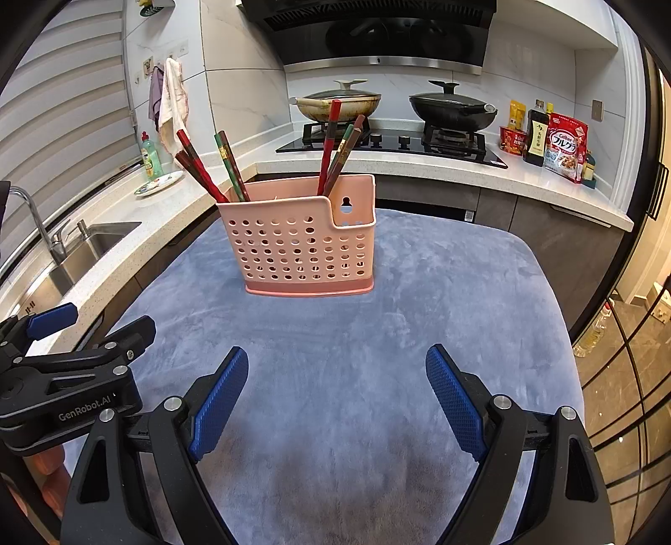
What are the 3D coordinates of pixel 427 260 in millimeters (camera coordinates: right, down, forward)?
(145, -34, 401)

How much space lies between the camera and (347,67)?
89.5cm

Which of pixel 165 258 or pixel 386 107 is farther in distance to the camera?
pixel 386 107

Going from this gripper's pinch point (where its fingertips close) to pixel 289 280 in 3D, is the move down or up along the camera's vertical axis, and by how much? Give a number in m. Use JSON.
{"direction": "up", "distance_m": 0.039}

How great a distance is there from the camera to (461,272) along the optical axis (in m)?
0.374

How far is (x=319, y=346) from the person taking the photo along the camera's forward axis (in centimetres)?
29.5

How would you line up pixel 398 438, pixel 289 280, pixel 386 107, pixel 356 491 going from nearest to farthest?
1. pixel 356 491
2. pixel 398 438
3. pixel 289 280
4. pixel 386 107

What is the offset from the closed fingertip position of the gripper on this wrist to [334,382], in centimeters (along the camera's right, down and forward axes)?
(-0.4, 6.9, 13.0)

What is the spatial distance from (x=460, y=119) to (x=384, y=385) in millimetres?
804

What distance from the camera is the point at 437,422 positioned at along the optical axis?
8.45 inches

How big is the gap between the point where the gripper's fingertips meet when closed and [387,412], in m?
0.145

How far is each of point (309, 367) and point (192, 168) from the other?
257 millimetres

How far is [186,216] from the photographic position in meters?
0.516

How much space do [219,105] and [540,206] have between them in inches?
41.82

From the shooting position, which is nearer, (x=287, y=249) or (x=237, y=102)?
(x=287, y=249)

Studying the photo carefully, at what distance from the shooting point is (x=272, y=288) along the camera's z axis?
35.6 cm

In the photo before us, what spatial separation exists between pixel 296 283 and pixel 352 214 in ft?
0.390

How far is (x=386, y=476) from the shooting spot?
182 mm

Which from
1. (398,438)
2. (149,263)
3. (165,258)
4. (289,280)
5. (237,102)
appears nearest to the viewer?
(398,438)

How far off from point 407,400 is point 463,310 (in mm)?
151

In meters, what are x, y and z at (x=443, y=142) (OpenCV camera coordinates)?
(0.378, -0.493, 0.771)

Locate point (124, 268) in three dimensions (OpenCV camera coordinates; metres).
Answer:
(-0.405, -0.025, 0.374)

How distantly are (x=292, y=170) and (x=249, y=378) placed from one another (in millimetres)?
635

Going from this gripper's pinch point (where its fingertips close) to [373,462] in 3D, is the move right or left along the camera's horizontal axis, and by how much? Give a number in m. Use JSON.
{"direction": "right", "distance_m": 0.032}

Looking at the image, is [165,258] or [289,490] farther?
[165,258]

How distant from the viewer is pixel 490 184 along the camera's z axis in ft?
1.892

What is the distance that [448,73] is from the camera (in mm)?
787
